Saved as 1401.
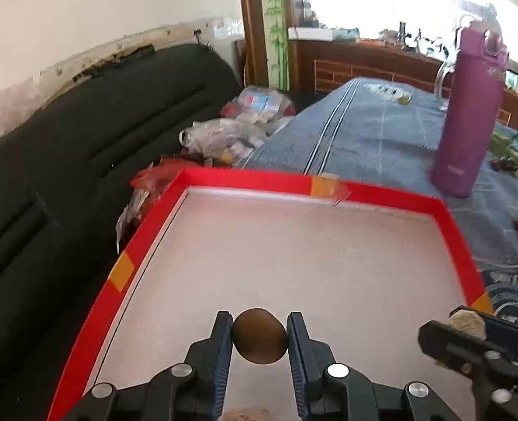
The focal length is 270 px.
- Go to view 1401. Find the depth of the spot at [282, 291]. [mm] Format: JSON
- {"result_mm": 176}
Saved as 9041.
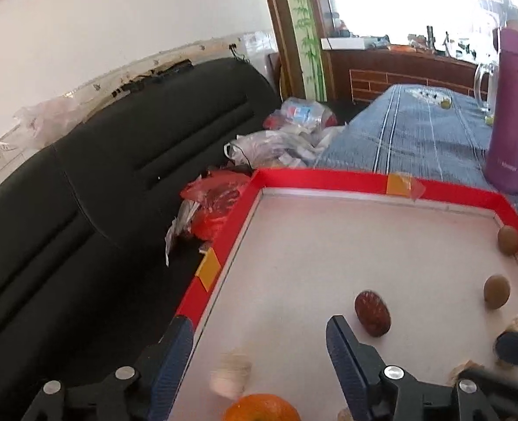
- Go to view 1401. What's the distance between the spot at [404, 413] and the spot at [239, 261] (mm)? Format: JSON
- {"result_mm": 157}
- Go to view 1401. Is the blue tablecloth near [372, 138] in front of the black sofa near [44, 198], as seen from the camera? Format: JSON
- {"result": true}
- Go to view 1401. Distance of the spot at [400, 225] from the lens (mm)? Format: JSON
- {"result_mm": 228}
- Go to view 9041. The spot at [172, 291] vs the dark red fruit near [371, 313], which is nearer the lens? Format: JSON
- {"result": "dark red fruit near [371, 313]"}
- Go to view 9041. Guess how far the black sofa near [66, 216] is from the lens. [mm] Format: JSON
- {"result_mm": 603}
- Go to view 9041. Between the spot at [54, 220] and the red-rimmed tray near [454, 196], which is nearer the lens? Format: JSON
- {"result": "red-rimmed tray near [454, 196]"}
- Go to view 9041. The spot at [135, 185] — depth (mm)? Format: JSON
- {"result_mm": 751}
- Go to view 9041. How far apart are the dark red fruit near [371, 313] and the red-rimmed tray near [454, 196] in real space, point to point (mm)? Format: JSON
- {"result_mm": 169}
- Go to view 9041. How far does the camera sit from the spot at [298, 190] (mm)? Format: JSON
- {"result_mm": 260}
